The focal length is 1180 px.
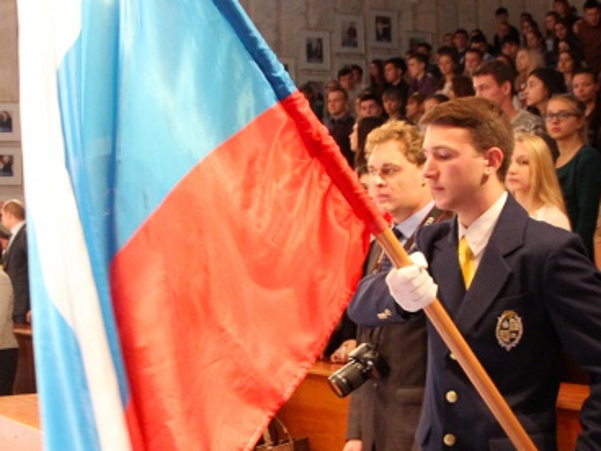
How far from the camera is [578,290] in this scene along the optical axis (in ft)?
8.31

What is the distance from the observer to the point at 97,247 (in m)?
1.98

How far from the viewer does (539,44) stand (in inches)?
488

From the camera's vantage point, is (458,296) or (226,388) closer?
(226,388)

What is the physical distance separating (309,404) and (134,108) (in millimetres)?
3180

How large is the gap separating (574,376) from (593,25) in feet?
24.0

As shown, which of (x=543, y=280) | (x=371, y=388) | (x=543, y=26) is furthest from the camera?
(x=543, y=26)

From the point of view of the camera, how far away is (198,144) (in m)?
2.09

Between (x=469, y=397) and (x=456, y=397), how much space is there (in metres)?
0.03

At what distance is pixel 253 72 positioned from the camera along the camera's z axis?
2113mm

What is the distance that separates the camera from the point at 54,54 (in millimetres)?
2101

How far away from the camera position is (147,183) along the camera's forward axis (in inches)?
81.0

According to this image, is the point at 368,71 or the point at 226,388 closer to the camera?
the point at 226,388

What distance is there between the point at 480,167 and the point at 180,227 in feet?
2.88

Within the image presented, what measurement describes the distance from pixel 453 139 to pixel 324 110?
38.6ft

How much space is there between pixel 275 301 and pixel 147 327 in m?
0.23

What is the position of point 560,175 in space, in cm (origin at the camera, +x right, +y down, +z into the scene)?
(131, -25, 588)

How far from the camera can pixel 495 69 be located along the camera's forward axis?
767cm

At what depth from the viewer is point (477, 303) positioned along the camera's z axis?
8.52ft

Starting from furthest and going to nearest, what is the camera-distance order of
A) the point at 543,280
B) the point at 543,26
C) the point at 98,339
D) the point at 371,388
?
the point at 543,26 > the point at 371,388 > the point at 543,280 > the point at 98,339

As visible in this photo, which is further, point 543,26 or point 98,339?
point 543,26

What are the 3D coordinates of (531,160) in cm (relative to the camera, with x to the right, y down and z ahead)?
(87, -24, 440)

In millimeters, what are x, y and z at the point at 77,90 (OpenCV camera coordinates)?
(-386, -233, 2087)
